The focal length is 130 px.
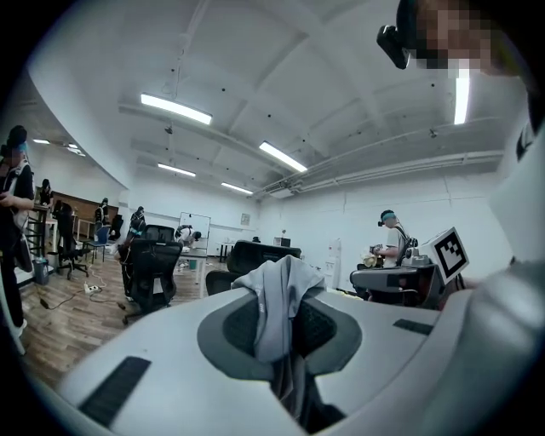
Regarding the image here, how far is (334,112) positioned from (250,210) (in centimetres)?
477.3

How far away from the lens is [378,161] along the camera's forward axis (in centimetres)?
240.6

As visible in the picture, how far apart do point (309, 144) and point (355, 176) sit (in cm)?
141.8

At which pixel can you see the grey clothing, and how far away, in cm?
(278, 311), 8.2 cm

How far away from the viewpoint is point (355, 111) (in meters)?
1.89

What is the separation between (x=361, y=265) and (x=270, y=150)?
2.66 m

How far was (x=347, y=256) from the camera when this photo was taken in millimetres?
2888

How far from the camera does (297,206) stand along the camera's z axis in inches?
175.16

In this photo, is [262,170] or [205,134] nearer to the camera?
[205,134]

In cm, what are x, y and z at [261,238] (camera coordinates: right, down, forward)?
(-55.9, 91.3, 562.1)

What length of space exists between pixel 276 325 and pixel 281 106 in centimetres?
306.3

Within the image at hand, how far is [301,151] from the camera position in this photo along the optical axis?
3311 millimetres

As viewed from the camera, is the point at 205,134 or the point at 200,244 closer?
the point at 205,134

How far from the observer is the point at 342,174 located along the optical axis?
112.10 inches

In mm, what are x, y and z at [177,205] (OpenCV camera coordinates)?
(-3685, -487, 4258)

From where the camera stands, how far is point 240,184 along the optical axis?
498.6cm

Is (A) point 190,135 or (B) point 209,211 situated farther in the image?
(B) point 209,211

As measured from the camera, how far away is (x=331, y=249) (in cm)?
306.8
